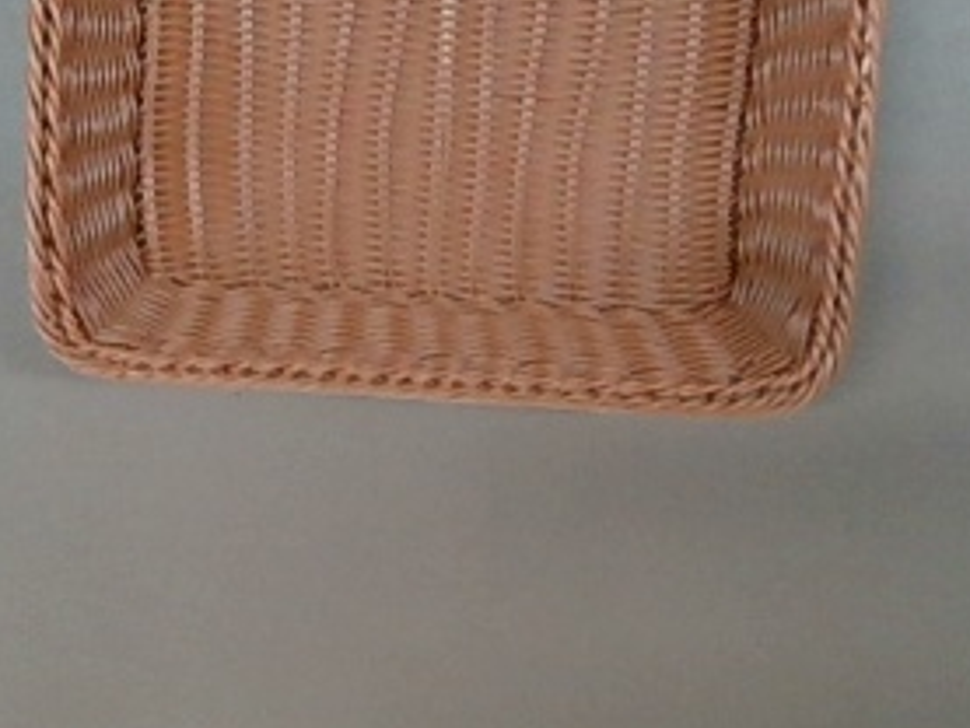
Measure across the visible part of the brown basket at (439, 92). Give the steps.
Physical size ≈ 34.1 cm
Edges: (34, 69), (870, 119)
Size in pixels = √((870 - 34)² + (119 - 69)²) = 837 px
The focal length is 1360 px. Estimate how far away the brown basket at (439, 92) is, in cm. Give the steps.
Distance = focal length · physical size / size in pixels = 1360 · 34.1 / 837 = 55.4 cm
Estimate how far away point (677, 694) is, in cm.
65.8
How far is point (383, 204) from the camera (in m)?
0.622
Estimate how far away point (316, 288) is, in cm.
62.9
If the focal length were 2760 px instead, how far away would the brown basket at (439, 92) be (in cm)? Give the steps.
Distance = focal length · physical size / size in pixels = 2760 · 34.1 / 837 = 112.4 cm
